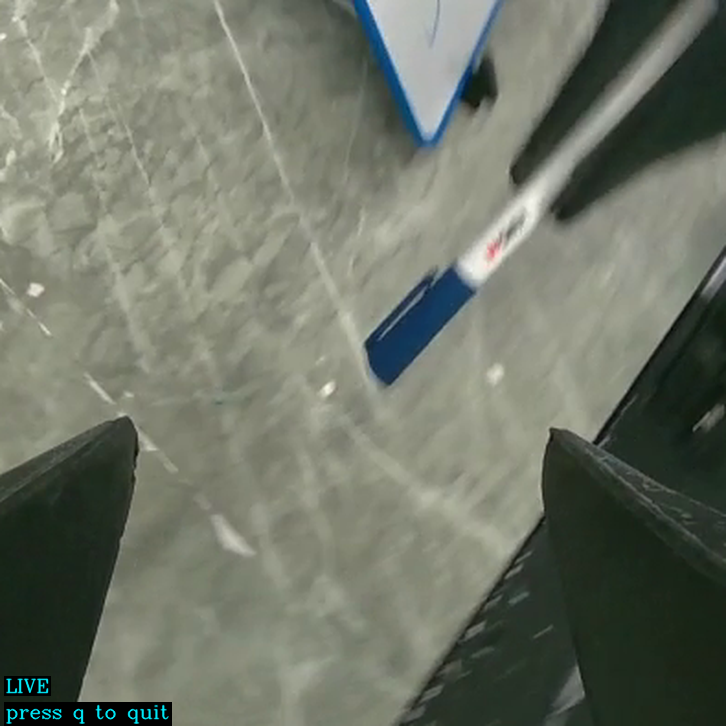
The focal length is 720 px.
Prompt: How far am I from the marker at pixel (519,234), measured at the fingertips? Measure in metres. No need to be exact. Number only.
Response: 0.08

